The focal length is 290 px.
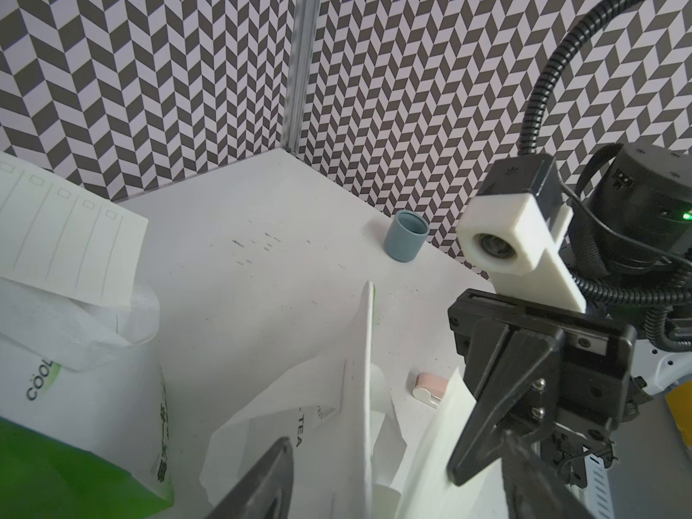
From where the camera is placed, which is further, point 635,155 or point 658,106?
point 658,106

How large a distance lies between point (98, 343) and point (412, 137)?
0.630m

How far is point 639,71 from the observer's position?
0.422 m

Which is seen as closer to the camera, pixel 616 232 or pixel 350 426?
pixel 350 426

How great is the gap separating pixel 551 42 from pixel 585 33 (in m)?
0.467

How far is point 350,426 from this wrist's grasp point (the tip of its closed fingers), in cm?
2.1

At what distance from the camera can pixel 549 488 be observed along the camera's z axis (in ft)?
0.192

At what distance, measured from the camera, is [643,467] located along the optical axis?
1.322 ft

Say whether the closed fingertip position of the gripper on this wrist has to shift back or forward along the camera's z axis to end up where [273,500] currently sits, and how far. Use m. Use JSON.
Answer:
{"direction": "back", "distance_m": 0.017}

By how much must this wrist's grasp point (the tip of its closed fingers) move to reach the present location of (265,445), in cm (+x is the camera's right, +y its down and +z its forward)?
(-5.7, 4.2, 7.3)

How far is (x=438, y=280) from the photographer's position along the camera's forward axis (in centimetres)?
58.6

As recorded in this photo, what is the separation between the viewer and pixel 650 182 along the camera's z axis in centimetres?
14.1

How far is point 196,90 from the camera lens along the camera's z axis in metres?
0.527

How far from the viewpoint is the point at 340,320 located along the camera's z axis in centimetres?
45.0

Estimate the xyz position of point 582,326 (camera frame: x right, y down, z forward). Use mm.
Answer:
(132, 35, 144)

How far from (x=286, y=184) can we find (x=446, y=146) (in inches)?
13.96

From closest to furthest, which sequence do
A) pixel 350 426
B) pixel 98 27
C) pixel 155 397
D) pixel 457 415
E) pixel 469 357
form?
1. pixel 350 426
2. pixel 457 415
3. pixel 469 357
4. pixel 155 397
5. pixel 98 27

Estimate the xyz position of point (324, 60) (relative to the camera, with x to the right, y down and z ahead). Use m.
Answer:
(-0.039, -0.404, 0.676)

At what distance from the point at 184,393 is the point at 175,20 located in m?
0.461

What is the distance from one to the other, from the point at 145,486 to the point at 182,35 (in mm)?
523

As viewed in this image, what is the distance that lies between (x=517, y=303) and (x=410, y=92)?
566 millimetres

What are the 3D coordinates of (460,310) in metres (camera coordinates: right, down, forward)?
(0.077, 0.032, 0.183)

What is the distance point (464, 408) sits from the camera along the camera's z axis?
131 mm

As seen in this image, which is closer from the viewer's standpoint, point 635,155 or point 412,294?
point 635,155

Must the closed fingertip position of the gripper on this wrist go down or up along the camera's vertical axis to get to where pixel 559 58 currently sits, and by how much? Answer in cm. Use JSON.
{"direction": "up", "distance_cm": 15.0}

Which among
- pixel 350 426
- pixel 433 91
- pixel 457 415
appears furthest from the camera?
pixel 433 91

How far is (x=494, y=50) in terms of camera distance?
0.511 metres
